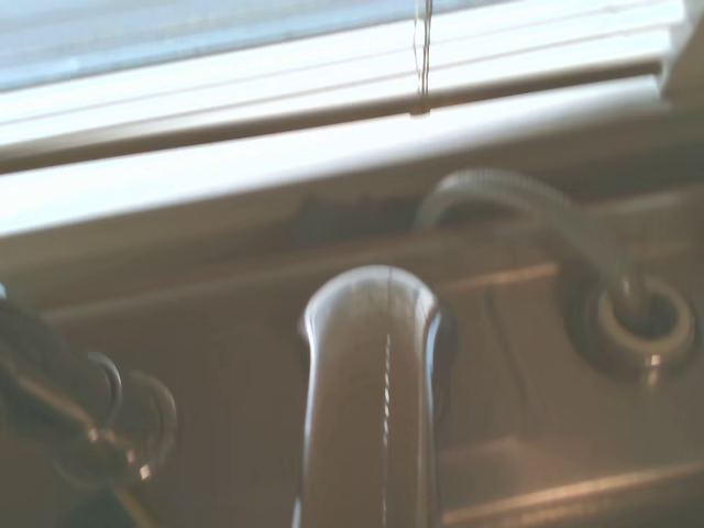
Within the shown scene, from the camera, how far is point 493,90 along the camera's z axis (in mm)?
303

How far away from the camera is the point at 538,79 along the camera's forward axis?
304 millimetres
